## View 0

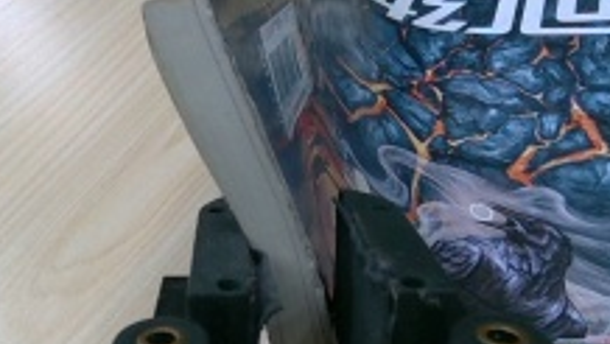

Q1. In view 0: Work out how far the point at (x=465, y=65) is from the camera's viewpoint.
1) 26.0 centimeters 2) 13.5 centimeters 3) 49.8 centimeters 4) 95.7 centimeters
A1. 1

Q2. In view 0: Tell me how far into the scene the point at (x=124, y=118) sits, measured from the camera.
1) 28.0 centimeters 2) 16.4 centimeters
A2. 1

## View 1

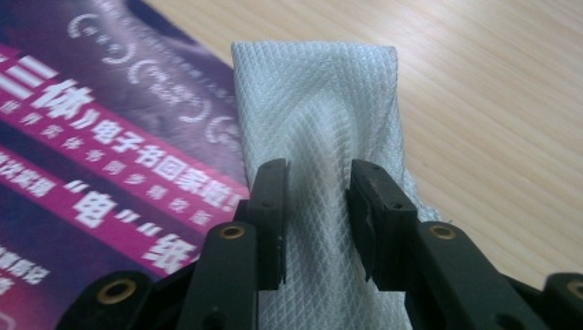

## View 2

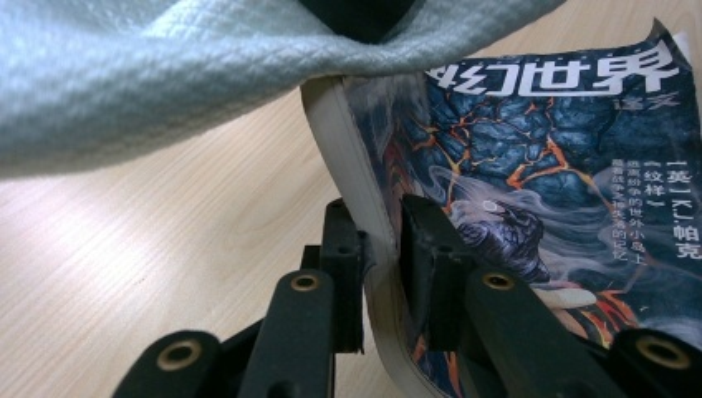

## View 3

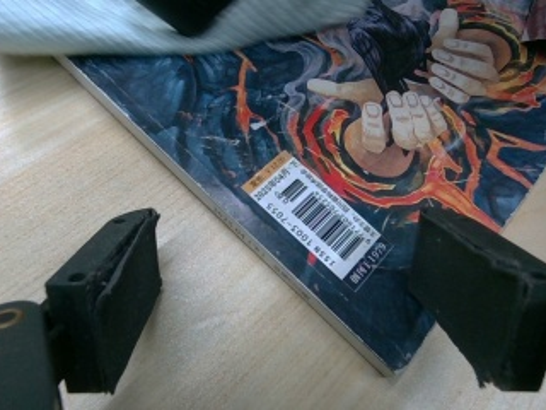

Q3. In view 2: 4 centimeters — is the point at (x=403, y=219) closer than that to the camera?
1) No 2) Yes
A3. 1

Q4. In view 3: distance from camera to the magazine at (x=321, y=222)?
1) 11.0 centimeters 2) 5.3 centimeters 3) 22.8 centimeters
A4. 1

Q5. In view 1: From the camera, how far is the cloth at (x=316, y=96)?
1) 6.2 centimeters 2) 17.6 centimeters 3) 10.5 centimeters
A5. 3

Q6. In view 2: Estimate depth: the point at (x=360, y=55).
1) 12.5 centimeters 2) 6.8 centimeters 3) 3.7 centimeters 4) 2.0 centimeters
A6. 2

